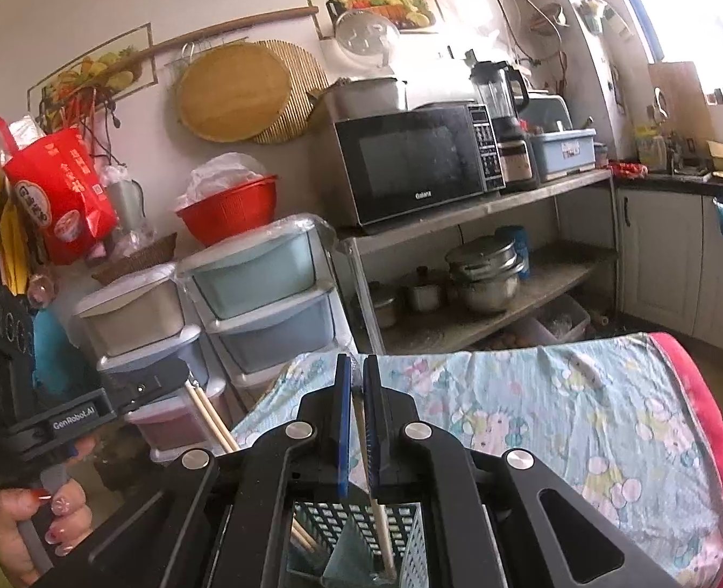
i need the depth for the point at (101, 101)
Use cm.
71.3 cm, roughly.
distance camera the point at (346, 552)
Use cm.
That's 20.7 cm.
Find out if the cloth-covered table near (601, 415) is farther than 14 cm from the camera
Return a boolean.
true
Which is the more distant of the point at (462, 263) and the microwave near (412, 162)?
I'd go with the point at (462, 263).
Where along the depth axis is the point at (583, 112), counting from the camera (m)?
Around 1.171 m.
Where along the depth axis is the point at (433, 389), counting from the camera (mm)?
Estimated at 517 mm.
